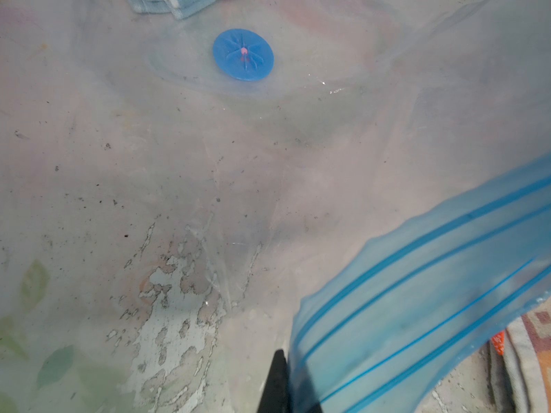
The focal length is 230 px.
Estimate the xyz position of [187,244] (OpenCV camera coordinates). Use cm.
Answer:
(-6.7, 2.8, 18.1)

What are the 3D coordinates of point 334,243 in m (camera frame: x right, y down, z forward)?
(0.051, 0.031, 0.196)

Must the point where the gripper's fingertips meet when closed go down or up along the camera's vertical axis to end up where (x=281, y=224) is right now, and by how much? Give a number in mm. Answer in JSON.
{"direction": "up", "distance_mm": 41}

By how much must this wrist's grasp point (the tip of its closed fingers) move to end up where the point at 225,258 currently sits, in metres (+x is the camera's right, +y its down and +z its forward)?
(-0.044, -0.017, 0.090)

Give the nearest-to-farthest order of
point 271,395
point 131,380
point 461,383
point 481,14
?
1. point 271,395
2. point 131,380
3. point 461,383
4. point 481,14

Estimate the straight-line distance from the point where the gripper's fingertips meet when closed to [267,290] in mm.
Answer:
90

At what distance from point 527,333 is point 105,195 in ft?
1.18

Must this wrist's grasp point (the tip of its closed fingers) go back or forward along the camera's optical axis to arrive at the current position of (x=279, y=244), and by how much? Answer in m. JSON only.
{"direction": "forward", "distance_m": 0.098}

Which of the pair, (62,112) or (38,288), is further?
(62,112)

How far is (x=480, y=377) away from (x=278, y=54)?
1.090ft

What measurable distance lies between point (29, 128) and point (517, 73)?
493mm

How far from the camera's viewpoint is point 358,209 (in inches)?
8.13

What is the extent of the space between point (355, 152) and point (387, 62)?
0.11 meters

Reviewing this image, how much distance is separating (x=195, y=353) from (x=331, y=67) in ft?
0.86

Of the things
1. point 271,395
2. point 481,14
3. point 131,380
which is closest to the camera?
point 271,395

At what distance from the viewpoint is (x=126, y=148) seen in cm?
19.0

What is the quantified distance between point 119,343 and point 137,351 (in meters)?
0.01

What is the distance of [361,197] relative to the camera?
210mm

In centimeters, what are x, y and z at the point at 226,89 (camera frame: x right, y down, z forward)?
(-4.2, -9.6, 21.3)

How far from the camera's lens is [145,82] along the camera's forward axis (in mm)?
204

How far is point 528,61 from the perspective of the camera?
0.28 metres

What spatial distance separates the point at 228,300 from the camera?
0.18 metres

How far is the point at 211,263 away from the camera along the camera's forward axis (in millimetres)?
180

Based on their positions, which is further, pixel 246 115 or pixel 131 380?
pixel 246 115

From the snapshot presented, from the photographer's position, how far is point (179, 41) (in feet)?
0.71

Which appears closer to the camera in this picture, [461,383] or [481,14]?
[461,383]

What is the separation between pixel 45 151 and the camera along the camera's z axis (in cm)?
18.2
